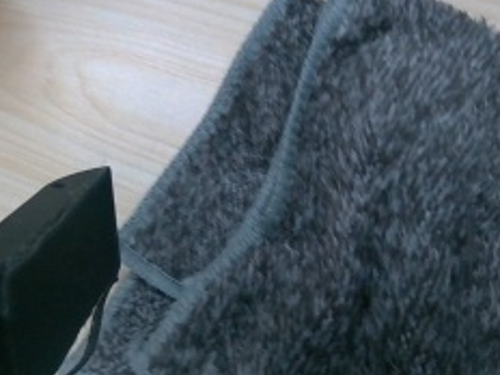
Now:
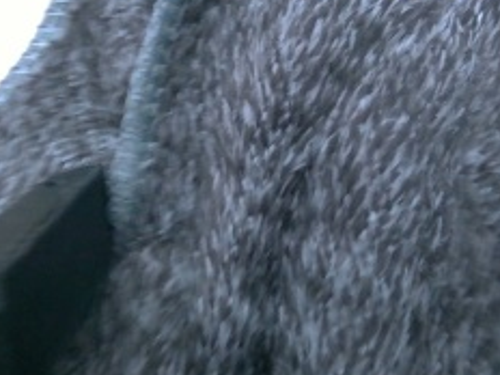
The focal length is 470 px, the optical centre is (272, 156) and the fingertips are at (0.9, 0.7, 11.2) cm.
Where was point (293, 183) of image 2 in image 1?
[380, 196]
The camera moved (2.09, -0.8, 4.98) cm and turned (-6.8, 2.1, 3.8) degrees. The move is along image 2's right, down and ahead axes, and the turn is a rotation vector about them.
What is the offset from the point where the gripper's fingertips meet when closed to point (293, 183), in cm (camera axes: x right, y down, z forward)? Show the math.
Match in image 1: (380, 196)
Lens distortion: small
Corrected for the turn = (380, 196) rotated by (6.8, -2.1, -3.8) degrees = (362, 133)
Disparity in x = 362 - 293 = 69 px
Pixels from centre = 362 - 272 = 90 px
Depth = (focal length · move right - pixels from centre · move ahead) / disparity = (470 · 2.09 - 90 · 4.98) / 69 = (982.3 - 448.2) / 69 = 534.1 / 69 = 7.7 cm
Right of the camera = (x - centre x) · depth / focal length = (293 - 272) · 7.7 / 470 = 0.3 cm
Down from the camera = (y - centre y) · depth / focal length = (183 - 156) · 7.7 / 470 = 0.4 cm
Offset = (right, down, depth) - fingertips = (0.3, 0.4, 7.7) - (0.9, 0.7, 11.2) = (-0.6, -0.3, -3.5) cm
Between the fingers? maybe
